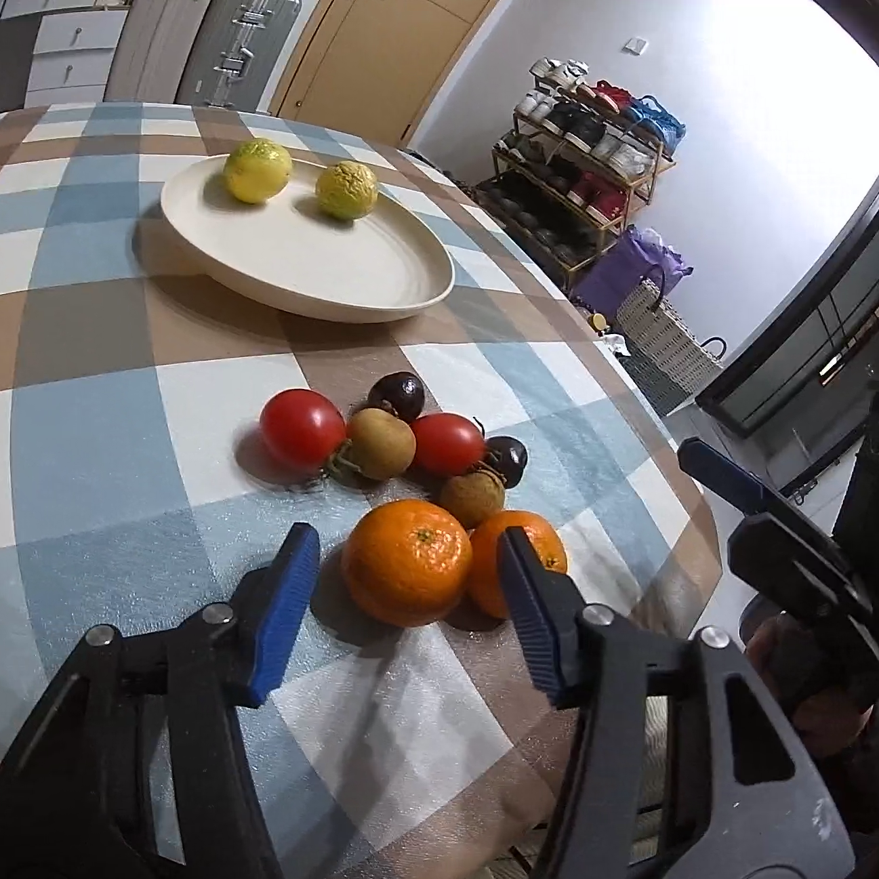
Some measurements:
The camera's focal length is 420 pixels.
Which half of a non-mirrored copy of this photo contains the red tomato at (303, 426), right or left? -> Left
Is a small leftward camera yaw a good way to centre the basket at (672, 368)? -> No
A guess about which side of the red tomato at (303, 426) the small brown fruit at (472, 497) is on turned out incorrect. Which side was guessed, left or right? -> Left
